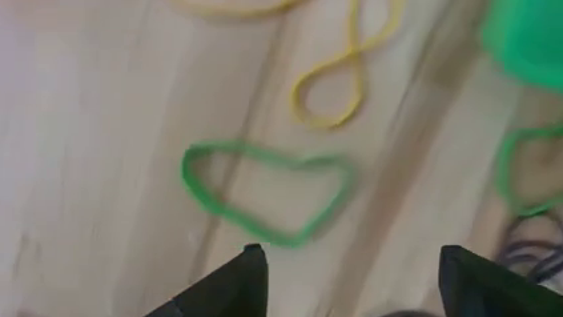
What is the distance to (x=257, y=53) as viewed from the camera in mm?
173

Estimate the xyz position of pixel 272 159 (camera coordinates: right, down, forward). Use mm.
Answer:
(-3, 0, 179)

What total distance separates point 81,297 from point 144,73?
10.4 cm

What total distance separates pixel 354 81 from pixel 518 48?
6.8 centimetres

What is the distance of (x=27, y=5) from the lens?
0.576 ft

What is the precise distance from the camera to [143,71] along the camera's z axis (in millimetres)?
177

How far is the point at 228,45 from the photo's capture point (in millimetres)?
173

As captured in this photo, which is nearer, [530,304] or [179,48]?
[530,304]

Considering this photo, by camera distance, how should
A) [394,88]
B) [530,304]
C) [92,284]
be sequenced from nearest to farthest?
[530,304], [394,88], [92,284]

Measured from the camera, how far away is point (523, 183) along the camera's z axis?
0.173 m

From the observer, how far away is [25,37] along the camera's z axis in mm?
178

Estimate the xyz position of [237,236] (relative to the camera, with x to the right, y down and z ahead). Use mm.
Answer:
(-19, 34, 186)

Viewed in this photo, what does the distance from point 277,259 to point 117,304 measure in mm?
75

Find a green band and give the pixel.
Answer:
[266,191]

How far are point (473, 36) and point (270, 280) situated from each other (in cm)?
13.1

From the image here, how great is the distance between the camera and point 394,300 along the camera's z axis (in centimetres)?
18.7

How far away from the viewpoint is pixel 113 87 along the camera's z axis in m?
0.179

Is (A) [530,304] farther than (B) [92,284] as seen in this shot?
No
